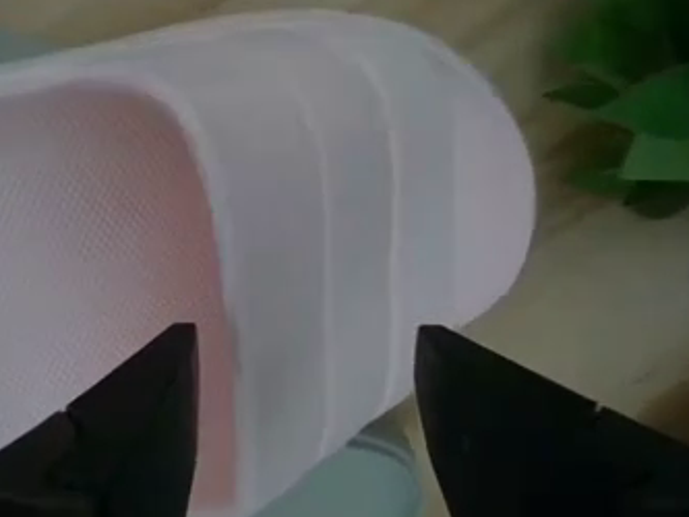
<question>farther from camera: the spot at (503, 331) than the spot at (330, 323)?
a. Yes
b. No</question>
<answer>a</answer>
<question>Depth check: which is nearer the camera, the spot at (199, 476) or the spot at (642, 292)?
a. the spot at (199, 476)
b. the spot at (642, 292)</question>
<answer>a</answer>
<question>So how far is the spot at (199, 476) from the spot at (642, 292)?
a. 44 cm
b. 22 cm
c. 11 cm</question>
<answer>b</answer>
<question>What's the distance to the spot at (547, 17) from the camera position?
a. 23 cm
b. 11 cm
c. 3 cm
d. 6 cm</question>
<answer>a</answer>
<question>What's the spatial distance between the spot at (642, 120) and the spot at (547, 17)?
a. 7 cm
b. 4 cm</question>
<answer>a</answer>
<question>Looking at this photo, would you say the spot at (642, 120) is nearer to the camera than the spot at (381, 482)?
a. Yes
b. No</question>
<answer>a</answer>
<question>How far would I have to move to get from the spot at (381, 482) to the spot at (330, 323) in a straight line?
a. 14 cm
b. 142 cm
c. 66 cm
d. 30 cm</question>
<answer>a</answer>
